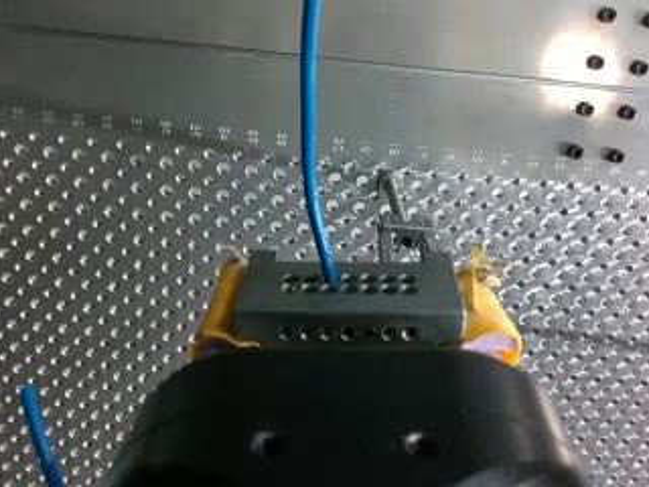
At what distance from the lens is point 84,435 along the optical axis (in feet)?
1.719

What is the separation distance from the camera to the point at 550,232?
0.450m

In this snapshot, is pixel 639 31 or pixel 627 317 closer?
pixel 639 31

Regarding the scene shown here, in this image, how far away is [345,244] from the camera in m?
0.459

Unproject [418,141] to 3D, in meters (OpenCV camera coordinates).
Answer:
(0.067, -0.072, 0.428)

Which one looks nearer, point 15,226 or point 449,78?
point 449,78

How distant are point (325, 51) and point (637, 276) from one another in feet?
0.956

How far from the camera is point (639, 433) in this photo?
1.690 ft

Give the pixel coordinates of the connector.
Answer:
(343,291)

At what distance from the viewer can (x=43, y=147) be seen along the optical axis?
435mm

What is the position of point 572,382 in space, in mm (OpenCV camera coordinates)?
(206, 115, 497)

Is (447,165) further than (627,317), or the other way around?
(627,317)

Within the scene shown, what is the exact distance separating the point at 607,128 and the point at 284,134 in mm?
226

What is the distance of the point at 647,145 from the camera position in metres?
0.425

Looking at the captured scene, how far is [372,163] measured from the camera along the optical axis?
43.4 centimetres

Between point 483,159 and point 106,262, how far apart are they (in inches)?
11.42

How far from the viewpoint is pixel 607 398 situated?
50.2 cm

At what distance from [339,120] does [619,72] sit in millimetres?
192
